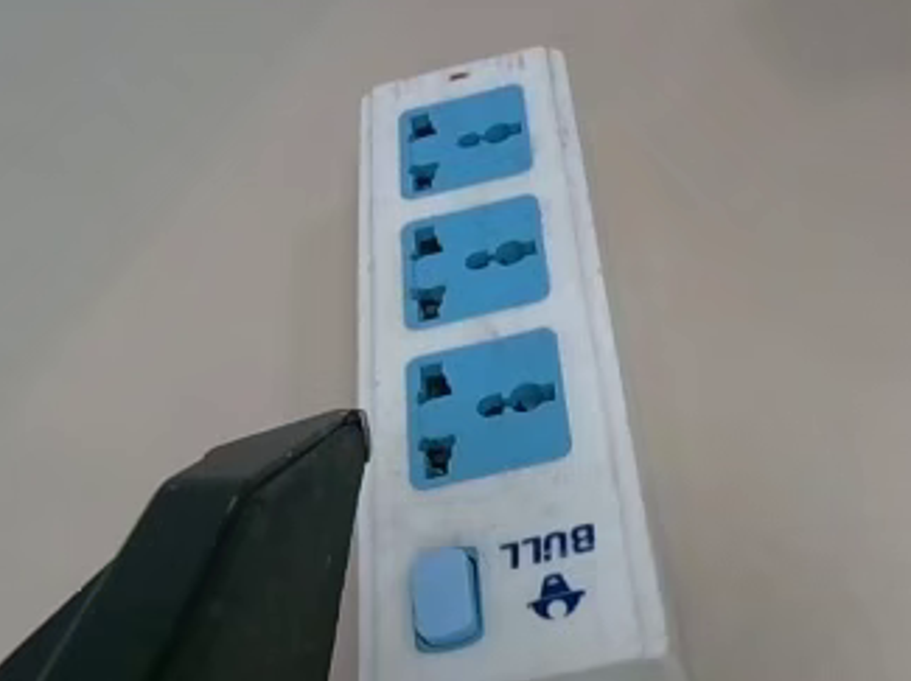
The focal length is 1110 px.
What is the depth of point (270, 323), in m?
0.30
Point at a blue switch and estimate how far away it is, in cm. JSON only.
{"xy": [441, 584], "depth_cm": 19.7}
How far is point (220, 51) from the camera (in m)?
0.37
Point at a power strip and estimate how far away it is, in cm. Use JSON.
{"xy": [511, 598], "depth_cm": 19.6}
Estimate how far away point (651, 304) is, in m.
0.28
